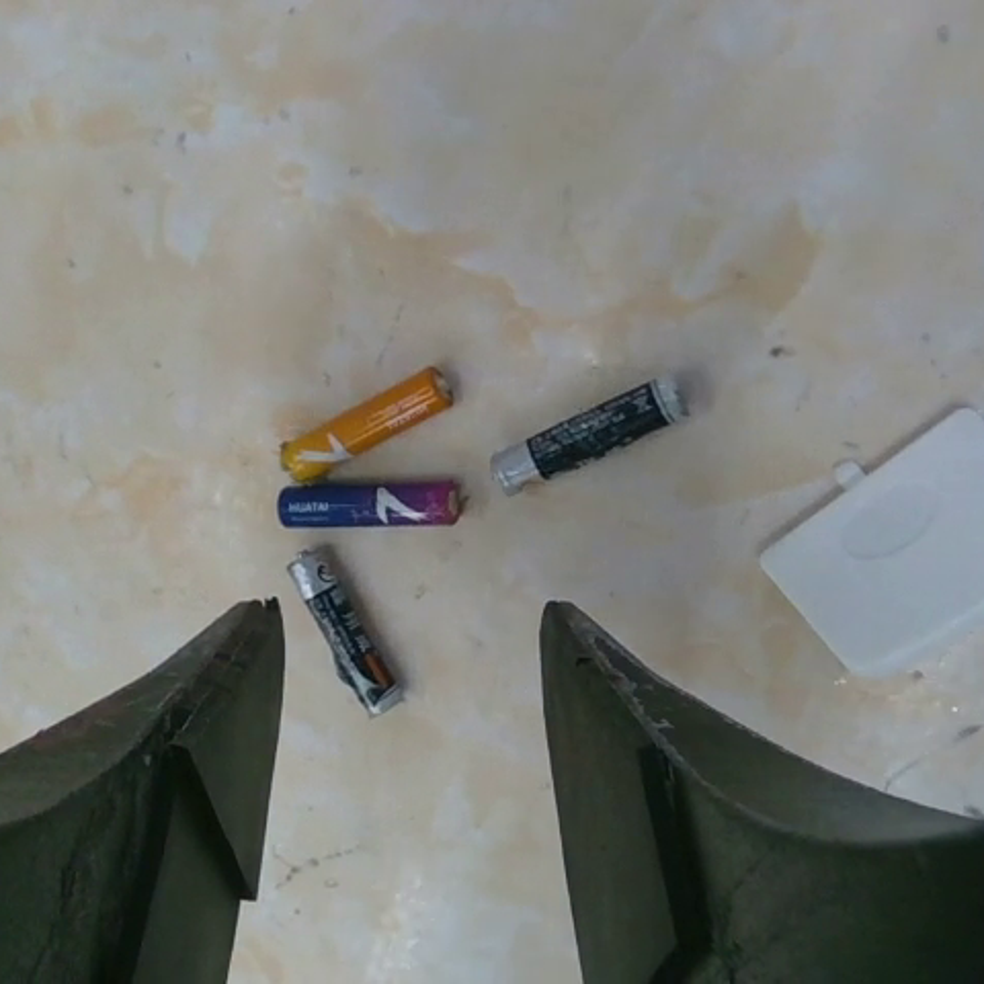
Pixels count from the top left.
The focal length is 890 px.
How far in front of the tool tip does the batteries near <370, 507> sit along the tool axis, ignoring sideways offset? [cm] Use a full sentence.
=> The gripper's remaining advance to be level with the batteries near <370, 507> is 4.8 centimeters.
